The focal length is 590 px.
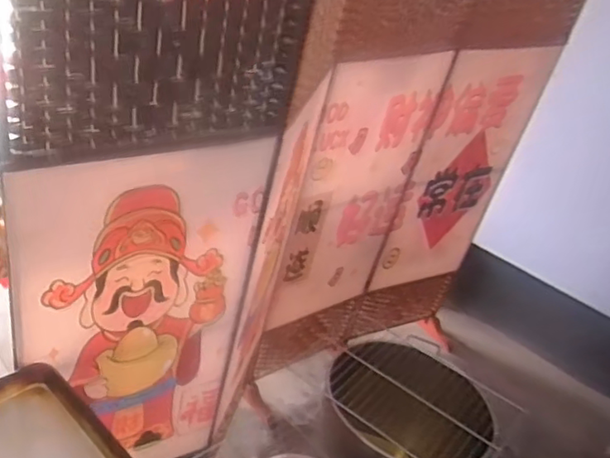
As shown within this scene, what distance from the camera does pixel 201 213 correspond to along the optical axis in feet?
3.51

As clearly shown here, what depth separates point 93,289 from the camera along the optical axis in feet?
3.36

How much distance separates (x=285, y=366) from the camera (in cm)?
217.7

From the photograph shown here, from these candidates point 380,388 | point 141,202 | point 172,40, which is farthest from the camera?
point 380,388

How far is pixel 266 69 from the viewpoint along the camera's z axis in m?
0.99

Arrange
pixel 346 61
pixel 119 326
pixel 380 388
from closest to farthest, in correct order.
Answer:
pixel 119 326 < pixel 346 61 < pixel 380 388

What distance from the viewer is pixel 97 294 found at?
1034mm

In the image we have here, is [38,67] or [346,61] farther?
[346,61]

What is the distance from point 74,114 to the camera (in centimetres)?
82.3

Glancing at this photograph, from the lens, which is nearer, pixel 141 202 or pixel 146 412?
pixel 141 202

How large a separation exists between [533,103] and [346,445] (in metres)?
1.37

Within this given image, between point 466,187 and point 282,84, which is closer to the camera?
point 282,84

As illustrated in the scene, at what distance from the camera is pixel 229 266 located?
3.972 ft

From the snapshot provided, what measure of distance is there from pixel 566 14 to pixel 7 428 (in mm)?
1984

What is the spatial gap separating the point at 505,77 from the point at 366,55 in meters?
0.69

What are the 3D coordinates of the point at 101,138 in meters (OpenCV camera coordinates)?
(-0.313, -0.141, 0.869)

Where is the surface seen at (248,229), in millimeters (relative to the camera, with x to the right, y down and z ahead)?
(-115, 2, 1171)

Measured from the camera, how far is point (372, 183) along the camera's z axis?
195.4 centimetres

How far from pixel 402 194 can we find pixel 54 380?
1.42 metres

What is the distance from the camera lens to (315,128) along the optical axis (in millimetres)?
1548

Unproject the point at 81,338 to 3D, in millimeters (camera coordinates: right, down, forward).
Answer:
(-430, 212, 1068)

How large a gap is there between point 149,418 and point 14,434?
1.420ft

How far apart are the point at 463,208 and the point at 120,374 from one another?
62.22 inches
